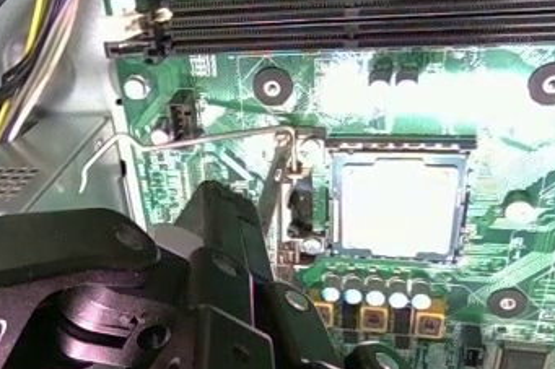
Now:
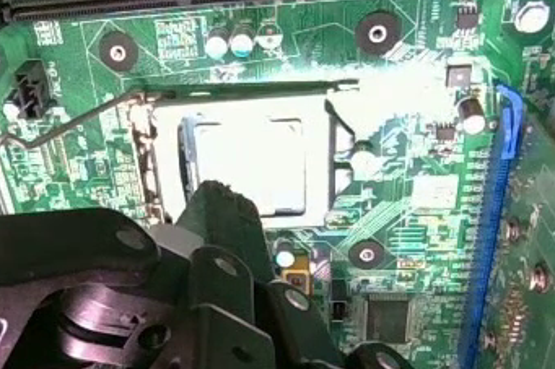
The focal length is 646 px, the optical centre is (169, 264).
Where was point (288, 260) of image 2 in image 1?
[424, 303]
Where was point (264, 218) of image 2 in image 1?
[402, 257]
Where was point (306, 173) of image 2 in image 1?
[454, 218]
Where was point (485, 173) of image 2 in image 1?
out of view
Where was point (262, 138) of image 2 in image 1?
[414, 182]
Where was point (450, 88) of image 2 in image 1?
out of view
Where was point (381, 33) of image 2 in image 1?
out of view
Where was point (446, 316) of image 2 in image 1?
out of view
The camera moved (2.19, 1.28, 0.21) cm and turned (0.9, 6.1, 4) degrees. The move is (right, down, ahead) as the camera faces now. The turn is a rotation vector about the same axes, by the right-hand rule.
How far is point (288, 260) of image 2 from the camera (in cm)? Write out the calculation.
Match in image 1: (424, 303)
Lens distortion: small
Without the rotation = (424, 303) rotated by (-0.9, -6.1, -4) degrees = (350, 297)
Parallax in x = 350 - 288 = 62 px
Pixels from centre = 350 - 169 = 181 px
Depth = (focal length * move right - pixels from centre * move ahead) / parallax = (646 * 2.19 - 181 * 0.21) / 62 = (1414.74 - 38.01) / 62 = 1376.73 / 62 = 22.2 cm
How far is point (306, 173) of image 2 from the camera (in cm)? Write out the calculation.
Match in image 1: (454, 218)
Lens distortion: small
Without the rotation = (454, 218) rotated by (-0.9, -6.1, -4) degrees = (372, 213)
Parallax in x = 372 - 306 = 66 px
Pixels from centre = 372 - 169 = 203 px
Depth = (focal length * move right - pixels from centre * move ahead) / parallax = (646 * 2.19 - 203 * 0.21) / 66 = (1414.74 - 42.63) / 66 = 1372.11 / 66 = 20.8 cm
